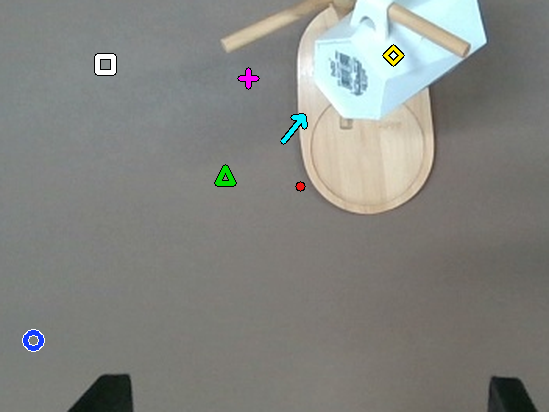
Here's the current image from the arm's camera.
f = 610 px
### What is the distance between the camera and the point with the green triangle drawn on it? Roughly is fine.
about 659 millimeters

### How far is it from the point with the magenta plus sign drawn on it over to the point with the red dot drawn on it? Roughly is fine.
about 126 millimeters

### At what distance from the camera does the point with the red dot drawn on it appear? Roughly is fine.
about 647 millimeters

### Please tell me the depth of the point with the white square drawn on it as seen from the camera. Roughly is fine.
about 662 millimeters

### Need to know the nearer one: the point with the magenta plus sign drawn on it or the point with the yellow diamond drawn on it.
the point with the yellow diamond drawn on it

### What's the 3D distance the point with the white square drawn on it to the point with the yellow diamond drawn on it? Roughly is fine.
about 394 millimeters

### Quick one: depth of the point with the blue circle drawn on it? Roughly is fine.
about 723 millimeters

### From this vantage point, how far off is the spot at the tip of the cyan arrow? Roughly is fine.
about 629 millimeters

